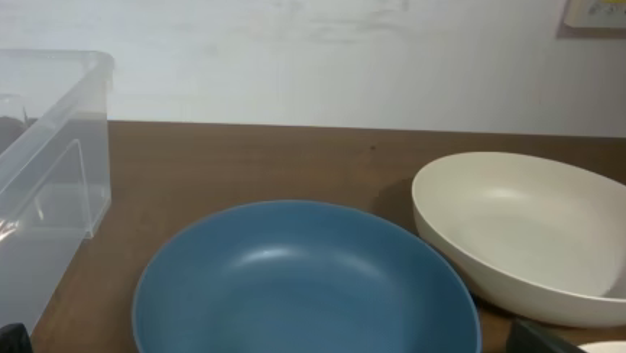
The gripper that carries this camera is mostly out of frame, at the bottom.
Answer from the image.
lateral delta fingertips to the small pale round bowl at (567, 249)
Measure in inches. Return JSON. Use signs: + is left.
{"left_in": -10.4}
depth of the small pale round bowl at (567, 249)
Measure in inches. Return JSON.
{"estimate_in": 15.8}
